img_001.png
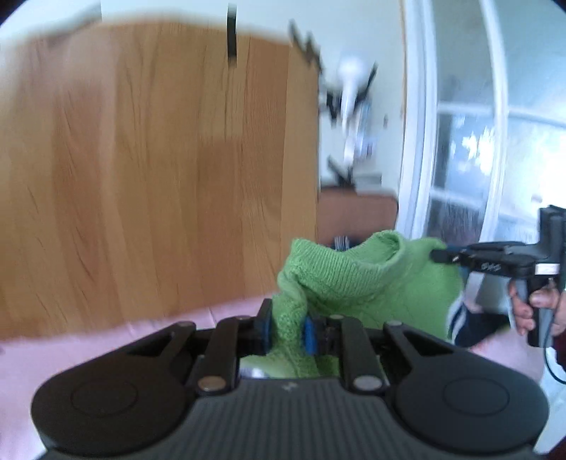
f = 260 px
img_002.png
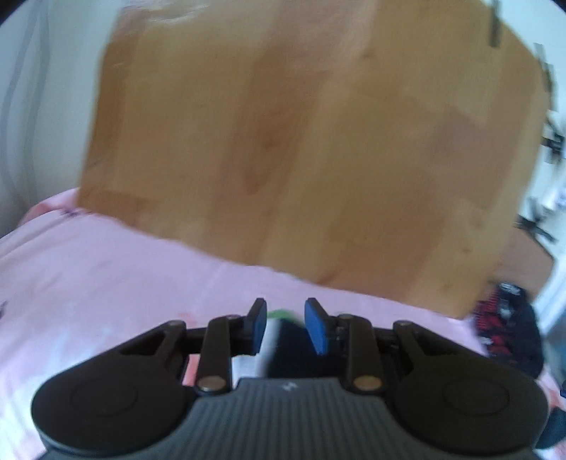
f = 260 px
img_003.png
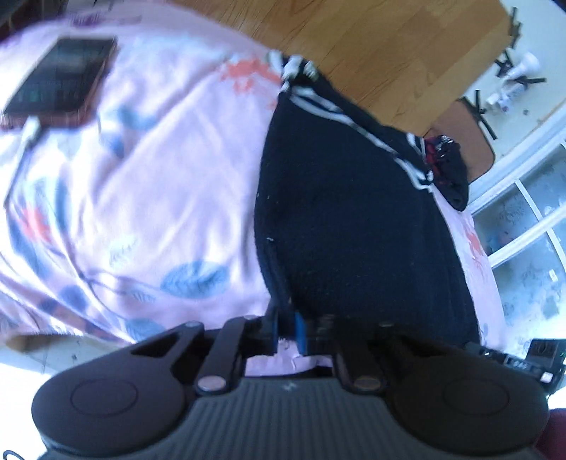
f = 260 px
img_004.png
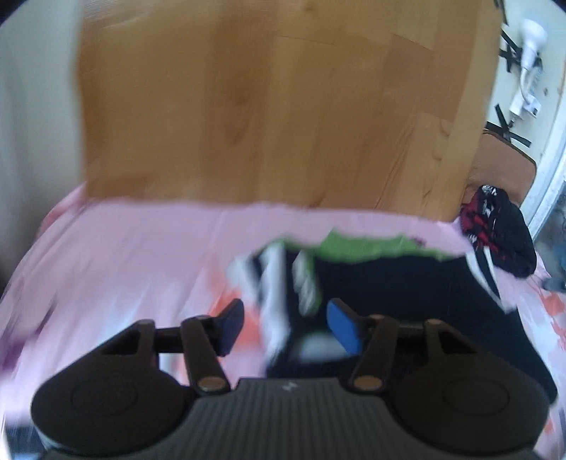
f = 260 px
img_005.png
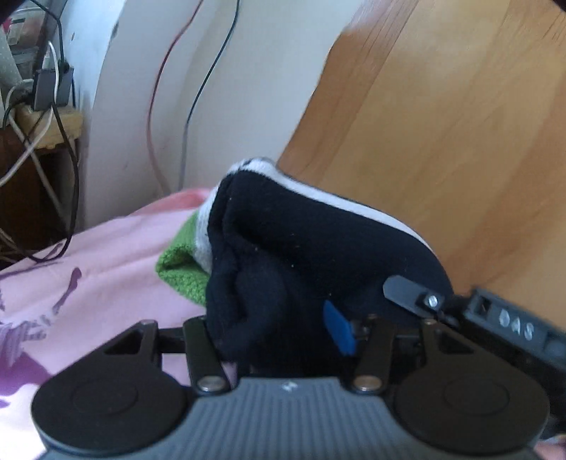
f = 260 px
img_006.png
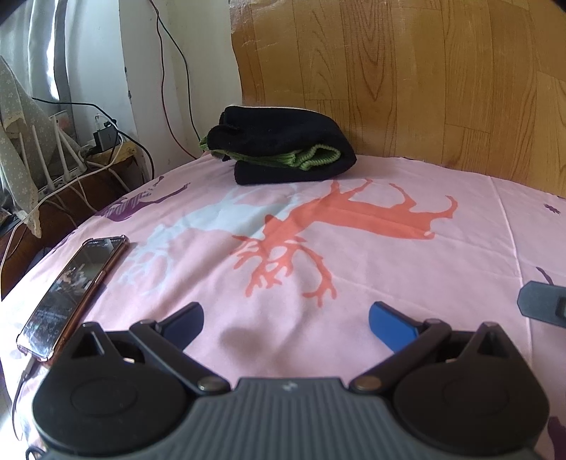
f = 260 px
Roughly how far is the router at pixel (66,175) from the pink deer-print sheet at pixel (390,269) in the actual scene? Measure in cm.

About 62 cm.

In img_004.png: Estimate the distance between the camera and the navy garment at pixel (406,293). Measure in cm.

About 30 cm.

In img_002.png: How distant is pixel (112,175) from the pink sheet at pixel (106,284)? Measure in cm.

About 17 cm.

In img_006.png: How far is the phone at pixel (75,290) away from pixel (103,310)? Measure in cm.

About 4 cm.

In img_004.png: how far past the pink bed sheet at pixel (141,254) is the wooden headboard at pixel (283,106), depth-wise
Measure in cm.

About 6 cm.

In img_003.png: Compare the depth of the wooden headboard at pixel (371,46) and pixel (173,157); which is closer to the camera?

Pixel (173,157).

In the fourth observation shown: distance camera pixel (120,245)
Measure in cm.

About 30 cm.

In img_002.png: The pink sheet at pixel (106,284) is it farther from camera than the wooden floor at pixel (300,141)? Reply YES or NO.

NO.

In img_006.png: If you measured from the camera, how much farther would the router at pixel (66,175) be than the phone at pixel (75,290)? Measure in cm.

About 24 cm.

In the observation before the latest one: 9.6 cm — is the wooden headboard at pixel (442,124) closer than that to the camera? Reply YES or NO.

NO.

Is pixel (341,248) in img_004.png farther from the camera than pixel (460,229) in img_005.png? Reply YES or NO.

YES.

